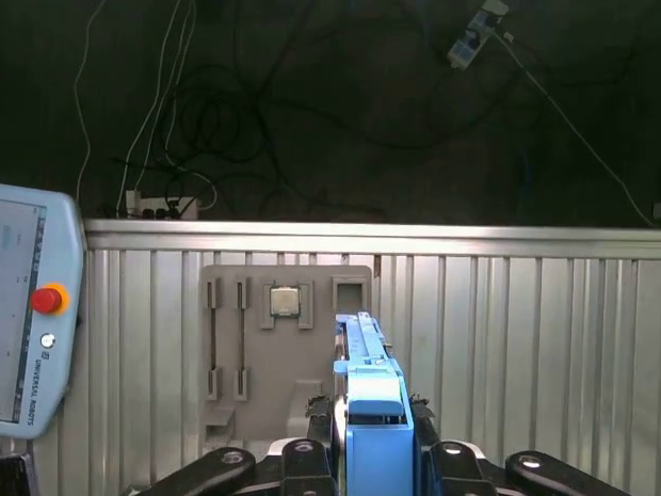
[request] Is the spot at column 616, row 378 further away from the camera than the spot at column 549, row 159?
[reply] Nope
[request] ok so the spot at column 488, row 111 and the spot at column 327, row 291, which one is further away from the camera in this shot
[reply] The spot at column 488, row 111, it's more distant.
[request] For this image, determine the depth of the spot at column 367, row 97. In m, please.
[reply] Estimated at 1.34 m.
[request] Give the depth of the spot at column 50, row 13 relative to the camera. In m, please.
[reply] The camera is 1.39 m from the spot at column 50, row 13.
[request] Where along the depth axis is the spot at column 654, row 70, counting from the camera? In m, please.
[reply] That's 1.33 m.
